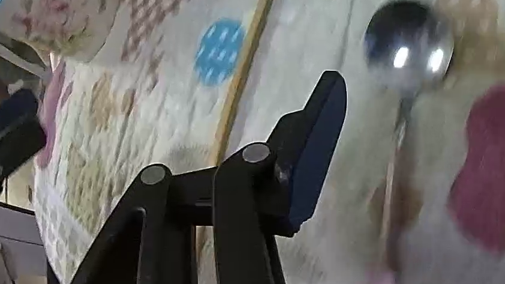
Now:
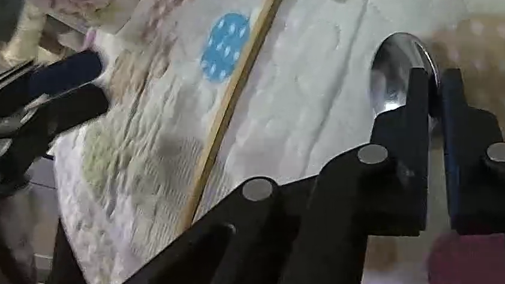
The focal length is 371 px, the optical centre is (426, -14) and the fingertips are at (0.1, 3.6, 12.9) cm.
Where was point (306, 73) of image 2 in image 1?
[306, 60]
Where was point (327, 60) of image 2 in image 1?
[325, 46]
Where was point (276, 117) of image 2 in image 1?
[283, 103]
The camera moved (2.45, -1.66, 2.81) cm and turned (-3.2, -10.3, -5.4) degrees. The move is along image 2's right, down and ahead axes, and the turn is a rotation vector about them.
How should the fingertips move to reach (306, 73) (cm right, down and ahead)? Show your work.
Same point in image 1: (306, 60)
Lens distortion: small
Without the rotation = (306, 60) rotated by (3.2, 10.3, 5.4) degrees = (372, 28)
Disparity in x = 372 - 306 = 66 px
Pixels from centre = 372 - 426 = -54 px
Depth = (focal length * move right - pixels from centre * move ahead) / disparity = (371 * 2.45 - (-54) * 2.81) / 66 = (908.95 - (-151.74)) / 66 = 1060.69 / 66 = 16.1 cm
Right of the camera ≈ -5.5 cm
Down from the camera ≈ 4.0 cm
Offset = (right, down, depth) - fingertips = (-5.5, 4.0, 16.1) - (0.1, 3.6, 12.9) = (-5.6, 0.4, 3.2) cm
Is that point where the fingertips would close? no
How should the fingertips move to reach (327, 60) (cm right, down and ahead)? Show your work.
Same point in image 1: (325, 46)
Lens distortion: small
Without the rotation = (325, 46) rotated by (3.2, 10.3, 5.4) degrees = (390, 17)
Disparity in x = 390 - 327 = 63 px
Pixels from centre = 390 - 426 = -36 px
Depth = (focal length * move right - pixels from centre * move ahead) / disparity = (371 * 2.45 - (-36) * 2.81) / 63 = (908.95 - (-101.16)) / 63 = 1010.11 / 63 = 16.0 cm
Right of the camera ≈ -4.4 cm
Down from the camera ≈ 3.3 cm
Offset = (right, down, depth) - fingertips = (-4.4, 3.3, 16.0) - (0.1, 3.6, 12.9) = (-4.5, -0.3, 3.1) cm
Is that point where the fingertips would close? no
